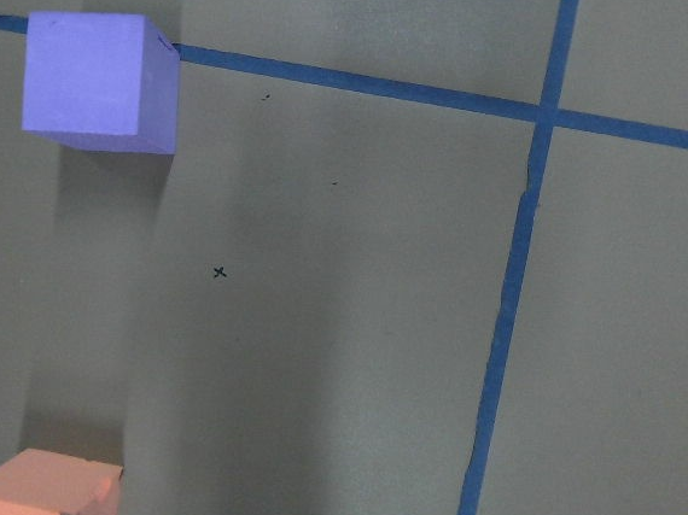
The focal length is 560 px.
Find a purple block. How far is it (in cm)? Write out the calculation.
Position in the image: (98, 78)
Edges: (24, 78), (177, 86)
Apparent size = sqrt((177 - 24)^2 + (86 - 78)^2) = 153 px
Real size: about 7.9 cm
Distance from the camera = focal length * real size / apparent size = 560 * 7.9 / 153 = 28.9 cm
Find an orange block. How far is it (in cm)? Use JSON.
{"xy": [38, 493], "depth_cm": 28.1}
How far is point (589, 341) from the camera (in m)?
0.310
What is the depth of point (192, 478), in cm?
32.5
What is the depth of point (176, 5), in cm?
32.9
